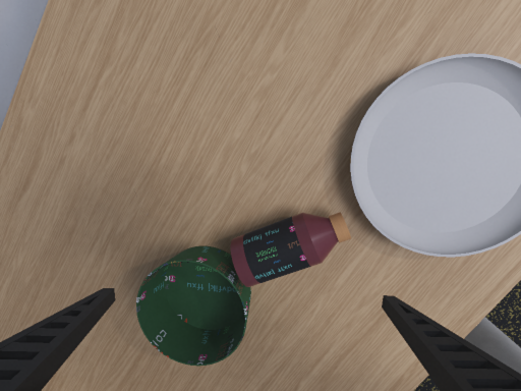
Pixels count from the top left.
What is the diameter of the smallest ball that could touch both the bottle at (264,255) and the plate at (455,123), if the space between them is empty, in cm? Approximately 2.1cm.
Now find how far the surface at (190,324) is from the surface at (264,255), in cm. Approximately 17.2cm.
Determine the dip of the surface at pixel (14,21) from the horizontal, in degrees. Approximately 90°.
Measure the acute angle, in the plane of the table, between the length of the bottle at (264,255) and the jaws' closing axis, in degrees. Approximately 25°.
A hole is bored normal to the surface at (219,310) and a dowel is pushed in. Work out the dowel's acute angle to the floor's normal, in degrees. Approximately 0°.
